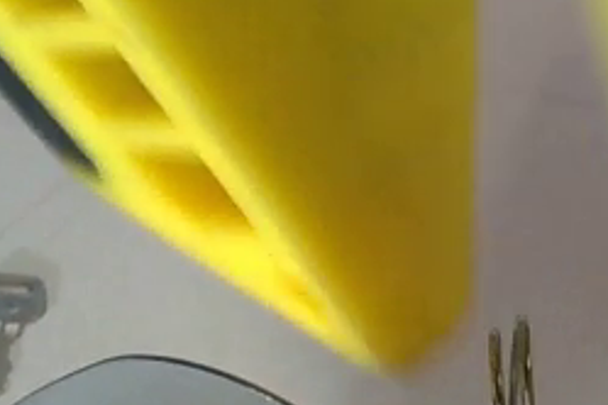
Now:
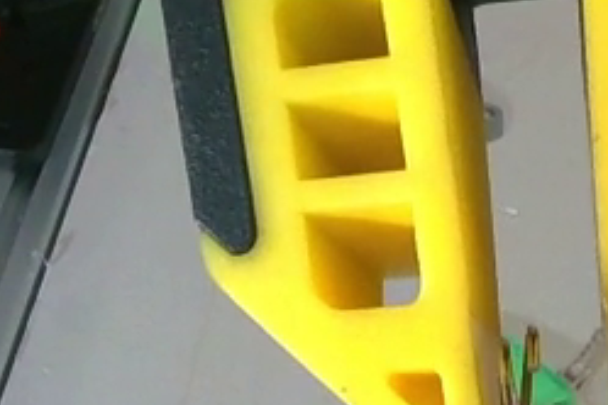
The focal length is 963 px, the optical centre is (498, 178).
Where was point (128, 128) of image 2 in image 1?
out of view
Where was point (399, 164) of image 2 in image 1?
moved
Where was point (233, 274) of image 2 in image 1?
moved
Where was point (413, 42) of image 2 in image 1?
moved
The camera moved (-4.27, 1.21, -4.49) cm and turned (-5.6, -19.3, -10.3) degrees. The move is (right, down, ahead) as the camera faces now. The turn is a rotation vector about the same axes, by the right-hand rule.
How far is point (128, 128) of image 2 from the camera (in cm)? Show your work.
Match in image 1: out of view, so can't triangulate
Estimated depth ≈ 37.1 cm
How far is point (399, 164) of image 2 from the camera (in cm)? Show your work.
Match in image 1: it moved, so can't triangulate
Estimated depth ≈ 10.1 cm
